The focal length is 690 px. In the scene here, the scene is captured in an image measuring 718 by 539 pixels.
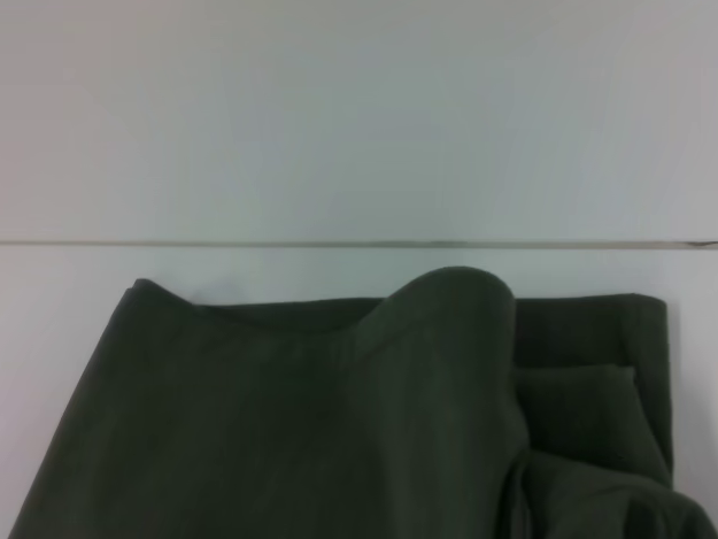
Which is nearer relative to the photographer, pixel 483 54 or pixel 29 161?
pixel 483 54

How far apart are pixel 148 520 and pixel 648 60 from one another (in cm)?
32.3

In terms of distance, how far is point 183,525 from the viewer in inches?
10.47

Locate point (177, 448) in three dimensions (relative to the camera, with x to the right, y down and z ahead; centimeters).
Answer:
(-7.4, 7.4, 28.7)

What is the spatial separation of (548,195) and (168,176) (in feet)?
0.79

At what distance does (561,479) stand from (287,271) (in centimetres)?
18.4

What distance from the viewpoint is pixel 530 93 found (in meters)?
0.38

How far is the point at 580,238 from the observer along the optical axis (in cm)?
31.2

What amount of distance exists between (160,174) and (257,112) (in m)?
0.07

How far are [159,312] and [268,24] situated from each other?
0.27m

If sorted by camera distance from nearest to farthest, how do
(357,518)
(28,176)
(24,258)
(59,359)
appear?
(357,518), (59,359), (24,258), (28,176)

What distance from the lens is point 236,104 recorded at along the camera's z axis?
0.47 m

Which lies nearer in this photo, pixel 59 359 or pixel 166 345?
pixel 166 345

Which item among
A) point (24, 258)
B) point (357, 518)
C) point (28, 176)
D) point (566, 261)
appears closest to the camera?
point (357, 518)

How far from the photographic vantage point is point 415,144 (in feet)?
1.27

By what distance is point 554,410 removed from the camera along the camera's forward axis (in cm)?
25.1

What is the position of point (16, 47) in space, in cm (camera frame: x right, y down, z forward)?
(-31.1, -20.1, 64.1)

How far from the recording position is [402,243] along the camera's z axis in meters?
0.34

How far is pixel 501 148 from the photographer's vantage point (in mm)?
361

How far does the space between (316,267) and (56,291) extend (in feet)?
0.55

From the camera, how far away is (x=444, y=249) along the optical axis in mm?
334

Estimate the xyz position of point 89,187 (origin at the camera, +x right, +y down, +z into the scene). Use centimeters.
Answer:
(-17.9, -5.4, 46.7)

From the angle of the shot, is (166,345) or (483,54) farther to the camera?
(483,54)
